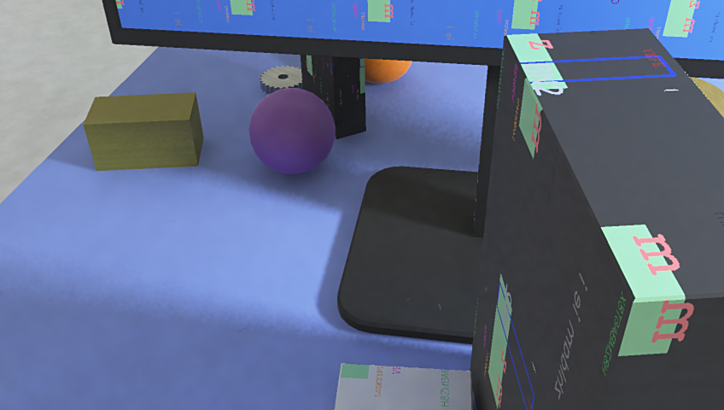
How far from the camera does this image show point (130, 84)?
0.726 meters

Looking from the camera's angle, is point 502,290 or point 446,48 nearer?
point 502,290

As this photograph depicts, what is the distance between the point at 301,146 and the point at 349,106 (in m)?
0.083

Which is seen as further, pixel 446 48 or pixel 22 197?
pixel 22 197

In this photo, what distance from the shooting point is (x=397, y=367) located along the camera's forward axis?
0.415 m

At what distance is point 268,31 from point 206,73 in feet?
1.029

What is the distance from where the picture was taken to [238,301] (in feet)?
1.620

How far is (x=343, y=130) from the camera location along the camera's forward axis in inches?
25.18

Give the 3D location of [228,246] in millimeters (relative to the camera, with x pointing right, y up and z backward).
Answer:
(-94, -29, -537)

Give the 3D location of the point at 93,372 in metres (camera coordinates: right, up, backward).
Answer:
(-0.159, -0.099, -0.450)

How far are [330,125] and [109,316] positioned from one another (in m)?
0.212

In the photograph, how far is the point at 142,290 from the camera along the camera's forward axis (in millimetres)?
504

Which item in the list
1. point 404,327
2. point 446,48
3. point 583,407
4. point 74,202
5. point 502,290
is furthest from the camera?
point 74,202

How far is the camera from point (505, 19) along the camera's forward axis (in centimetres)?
41.4

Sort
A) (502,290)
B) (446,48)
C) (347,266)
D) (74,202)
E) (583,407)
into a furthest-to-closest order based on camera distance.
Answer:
(74,202), (347,266), (446,48), (502,290), (583,407)

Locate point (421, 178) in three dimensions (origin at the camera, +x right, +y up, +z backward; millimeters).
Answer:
(45, 20, -580)

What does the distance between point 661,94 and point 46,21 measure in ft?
8.953

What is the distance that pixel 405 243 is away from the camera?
0.521m

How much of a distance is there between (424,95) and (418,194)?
164 mm

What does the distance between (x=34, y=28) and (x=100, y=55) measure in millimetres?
351

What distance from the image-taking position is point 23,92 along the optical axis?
2.254m

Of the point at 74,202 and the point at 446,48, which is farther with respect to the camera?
the point at 74,202

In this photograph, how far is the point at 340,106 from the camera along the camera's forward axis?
62.4cm
